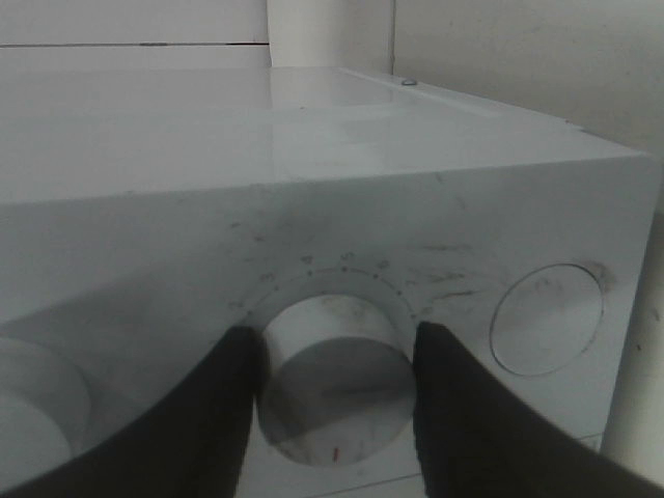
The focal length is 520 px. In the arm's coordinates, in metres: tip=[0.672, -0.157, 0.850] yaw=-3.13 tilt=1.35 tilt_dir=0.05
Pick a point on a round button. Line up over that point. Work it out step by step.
Round button: at (547, 319)
Where the gripper would land: (332, 363)
Offset right in the picture ≈ -0.009 m, ignoring height (the point only appears right of the landing spot because of the viewpoint)
Offset up in the picture ≈ -0.003 m
Picture right, in the arm's axes = (cos(yaw), sin(yaw)) = (cos(-3.13), sin(-3.13)) = (-1.000, -0.012)
Picture up, in the arm's axes = (-sin(yaw), cos(yaw)) = (0.012, -1.000)
Move = offset right × picture right + offset up × picture up = -0.009 × (-1.000, -0.012) + (-0.003) × (0.012, -1.000) = (0.009, 0.003) m
Goal = tip + move = (0.672, -0.157) + (0.009, 0.003) = (0.681, -0.154) m
Distance to move = √(0.009² + 0.003²) = 0.009 m
Already lined up (within 0.02 m)? 0.009 < 0.02, so yes
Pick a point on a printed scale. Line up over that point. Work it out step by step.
Printed scale: at (342, 260)
Where the gripper would land: (332, 363)
Offset right in the picture ≈ -0.011 m
Offset up in the picture ≈ 0.021 m
Picture right, in the arm's axes = (cos(yaw), sin(yaw)) = (cos(-3.13), sin(-3.13)) = (-1.000, -0.012)
Picture up, in the arm's axes = (-sin(yaw), cos(yaw)) = (0.012, -1.000)
Move = offset right × picture right + offset up × picture up = -0.011 × (-1.000, -0.012) + 0.021 × (0.012, -1.000) = (0.011, -0.021) m
Goal = tip + move = (0.672, -0.157) + (0.011, -0.021) = (0.683, -0.178) m
Distance to move = √(0.011² + (-0.021)²) = 0.024 m
Already lined up (within 0.02 m)? 0.024 ≥ 0.02, so no
